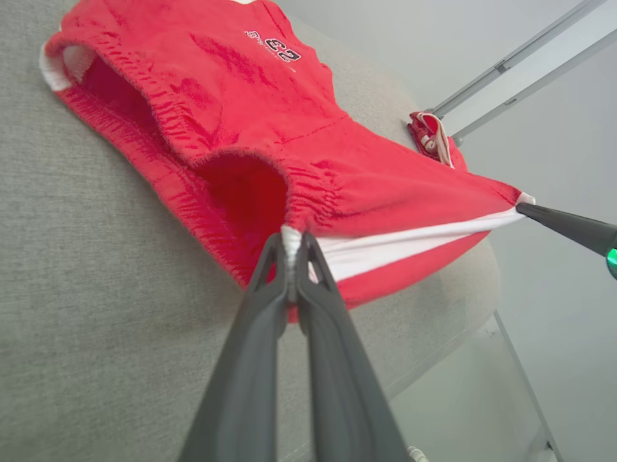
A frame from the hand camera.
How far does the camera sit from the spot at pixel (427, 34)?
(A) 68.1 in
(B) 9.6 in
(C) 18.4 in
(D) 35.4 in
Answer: D
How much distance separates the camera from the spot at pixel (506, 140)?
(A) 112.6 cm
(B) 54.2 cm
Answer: A
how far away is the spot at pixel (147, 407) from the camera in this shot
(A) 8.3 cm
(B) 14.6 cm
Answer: B
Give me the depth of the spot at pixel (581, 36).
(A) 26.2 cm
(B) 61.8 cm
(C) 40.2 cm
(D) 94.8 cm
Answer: D
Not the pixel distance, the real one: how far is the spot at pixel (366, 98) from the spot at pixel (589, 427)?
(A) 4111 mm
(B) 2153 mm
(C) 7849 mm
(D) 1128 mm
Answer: D
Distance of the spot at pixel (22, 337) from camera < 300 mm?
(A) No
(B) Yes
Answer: B
